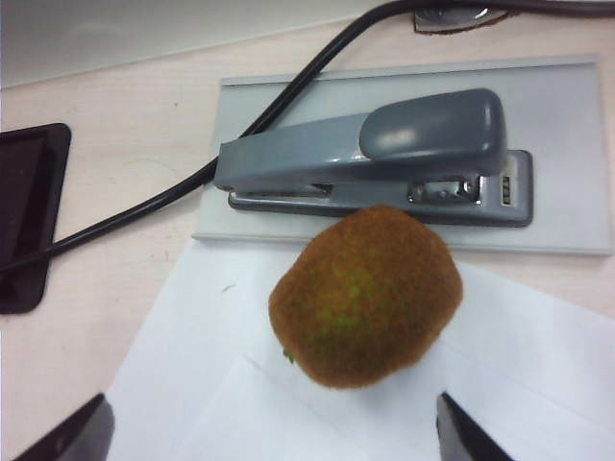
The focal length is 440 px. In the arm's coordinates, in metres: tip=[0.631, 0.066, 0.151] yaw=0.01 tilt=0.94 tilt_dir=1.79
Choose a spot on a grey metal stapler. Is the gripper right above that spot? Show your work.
Grey metal stapler: pixel (432, 157)
Going straight down, the gripper lands at: (354, 398)
Gap right in the image ~ 0.039 m
Gap up in the image ~ 0.076 m
Image right, in the arm's axes = (cos(yaw), sin(yaw)) = (cos(0.01), sin(0.01)) = (1.000, 0.010)
Image up, in the arm's axes = (-sin(yaw), cos(yaw)) = (-0.010, 1.000)
Move = gap right * image right + gap up * image up = 0.039 * (1.000, 0.010) + 0.076 * (-0.010, 1.000) = (0.038, 0.076) m
New position = tip + move = (0.631, 0.066) + (0.038, 0.076) = (0.669, 0.142) m
Length of the move = sqrt(0.038**2 + 0.076**2) = 0.085 m
Lined up (within 0.02 m)? 0.085 >= 0.02, so no
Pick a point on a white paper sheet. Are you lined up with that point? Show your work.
White paper sheet: pixel (515, 336)
Going straight down, the gripper lands at: (354, 398)
Gap right in the image ~ 0.064 m
Gap up in the image ~ 0.024 m
Image right, in the arm's axes = (cos(yaw), sin(yaw)) = (cos(0.01), sin(0.01)) = (1.000, 0.010)
Image up, in the arm's axes = (-sin(yaw), cos(yaw)) = (-0.010, 1.000)
Move = gap right * image right + gap up * image up = 0.064 * (1.000, 0.010) + 0.024 * (-0.010, 1.000) = (0.064, 0.025) m
New position = tip + move = (0.631, 0.066) + (0.064, 0.025) = (0.695, 0.091) m
Length of the move = sqrt(0.064**2 + 0.025**2) = 0.069 m
Lined up (within 0.02 m)? 0.069 >= 0.02, so no
